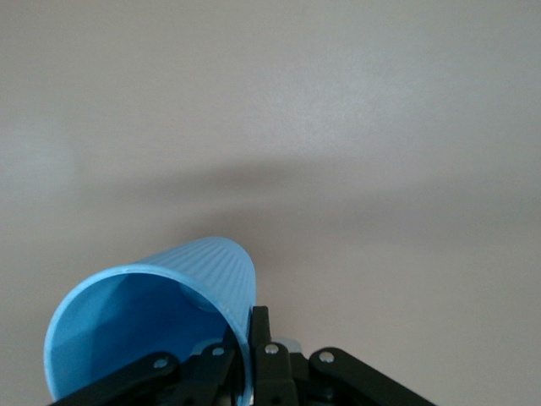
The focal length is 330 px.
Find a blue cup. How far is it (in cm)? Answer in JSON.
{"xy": [173, 302], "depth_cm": 21.6}
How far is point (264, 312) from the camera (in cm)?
15.2
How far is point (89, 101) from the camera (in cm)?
35.2
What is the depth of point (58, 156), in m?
0.366
